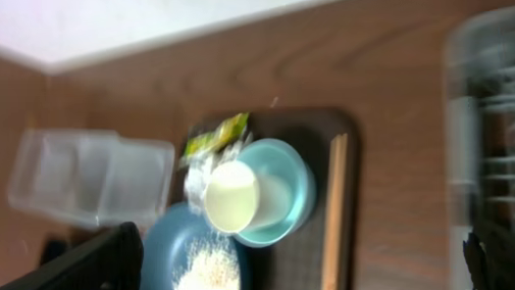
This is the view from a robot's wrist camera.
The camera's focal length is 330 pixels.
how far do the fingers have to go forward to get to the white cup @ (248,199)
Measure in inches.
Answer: I'd say 8.4in.
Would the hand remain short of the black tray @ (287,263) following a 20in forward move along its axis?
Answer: no
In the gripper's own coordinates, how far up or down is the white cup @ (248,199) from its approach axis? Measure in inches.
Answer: The gripper should go 5.5in down.
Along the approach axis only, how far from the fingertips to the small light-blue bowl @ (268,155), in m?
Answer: Around 0.278m forward.
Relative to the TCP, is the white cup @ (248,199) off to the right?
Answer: no
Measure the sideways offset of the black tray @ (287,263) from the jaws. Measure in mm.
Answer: Estimate: 16mm left.
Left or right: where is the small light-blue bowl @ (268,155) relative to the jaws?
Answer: Left!
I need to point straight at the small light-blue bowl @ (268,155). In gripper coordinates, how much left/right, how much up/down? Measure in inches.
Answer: The gripper should go 1.5in left and 4.9in down.
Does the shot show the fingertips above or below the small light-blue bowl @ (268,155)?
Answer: In the shot, the fingertips are below the small light-blue bowl @ (268,155).
